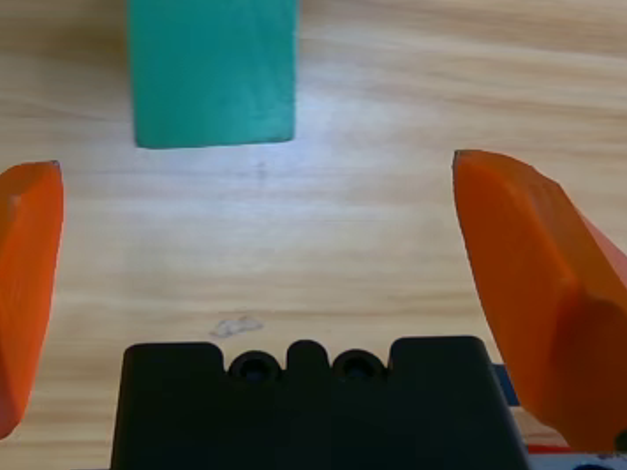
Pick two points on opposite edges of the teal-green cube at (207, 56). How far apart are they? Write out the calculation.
Actual size ≈ 3.9 cm
Opposite edges: (128, 59), (295, 54)
Apparent size = sqrt((295 - 128)^2 + (59 - 54)^2) = 167 px
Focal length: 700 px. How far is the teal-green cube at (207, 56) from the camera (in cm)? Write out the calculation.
Distance from the camera = focal length * actual size / apparent size = 700 * 3.9 / 167 = 16.3 cm
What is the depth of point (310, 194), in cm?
22.4
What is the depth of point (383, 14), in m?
0.207
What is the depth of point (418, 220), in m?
0.232
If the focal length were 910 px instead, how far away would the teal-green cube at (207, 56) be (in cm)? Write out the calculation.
Distance from the camera = focal length * actual size / apparent size = 910 * 3.9 / 167 = 21.3 cm
